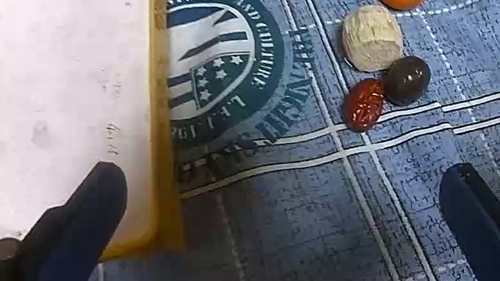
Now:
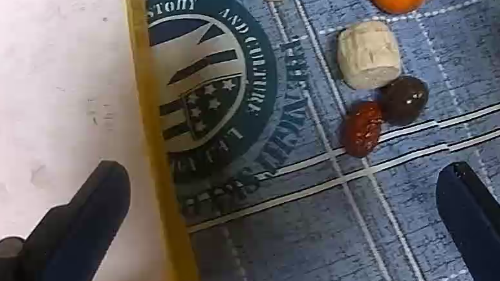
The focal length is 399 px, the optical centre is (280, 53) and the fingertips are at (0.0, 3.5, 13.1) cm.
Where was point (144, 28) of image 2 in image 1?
[163, 13]
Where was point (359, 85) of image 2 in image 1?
[363, 65]
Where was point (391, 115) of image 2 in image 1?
[393, 94]
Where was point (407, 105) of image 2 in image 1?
[409, 82]
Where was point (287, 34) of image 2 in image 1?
[296, 23]
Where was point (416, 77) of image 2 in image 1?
[418, 58]
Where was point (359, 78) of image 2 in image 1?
[362, 53]
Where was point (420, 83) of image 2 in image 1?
[422, 62]
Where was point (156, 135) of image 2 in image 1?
[161, 104]
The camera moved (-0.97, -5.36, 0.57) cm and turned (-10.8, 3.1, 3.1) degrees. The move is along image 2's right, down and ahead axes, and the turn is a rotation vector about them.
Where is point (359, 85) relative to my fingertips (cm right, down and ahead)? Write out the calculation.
Match in image 1: (363, 65)
Lens distortion: small
With the camera's turn undone = (363, 65) rotated by (10.8, -3.1, -3.1) degrees = (340, -14)
Parallax in y = -14 − 85 = -99 px
Pixels from centre = -14 − 53 = -67 px
Depth = (focal length × move down − pixels from centre × move ahead) / parallax = (399 × (-5.36) − (-67) × 0.57) / (-99) = (-2138.64 − (-38.19)) / (-99) = -2100.45 / (-99) = 21.2 cm
Right of the camera = (x − centre x) × depth / focal length = (359 − 280) × 21.2 / 399 = 4.2 cm
Down from the camera = (y − centre y) × depth / focal length = (85 − 53) × 21.2 / 399 = 1.7 cm
Offset = (right, down, depth) − fingertips = (4.2, 1.7, 21.2) − (0.0, 3.5, 13.1) = (4.2, -1.8, 8.1) cm
Between the fingers? no
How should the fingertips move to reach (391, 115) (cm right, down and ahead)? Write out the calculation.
Match in image 1: (393, 94)
Lens distortion: small
With the camera's turn undone = (393, 94) rotated by (10.8, -3.1, -3.1) degrees = (370, 13)
Parallax in y = 13 − 115 = -102 px
Pixels from centre = 13 − 53 = -40 px
Depth = (focal length × move down − pixels from centre × move ahead) / parallax = (399 × (-5.36) − (-40) × 0.57) / (-102) = (-2138.64 − (-22.8)) / (-102) = -2115.84 / (-102) = 20.7 cm
Right of the camera ≈ 6.0 cm
Down from the camera ≈ 3.4 cm
Offset = (right, down, depth) − fingertips = (6.0, 3.4, 20.7) − (0.0, 3.5, 13.1) = (6.0, -0.1, 7.6) cm
Between the fingers? no
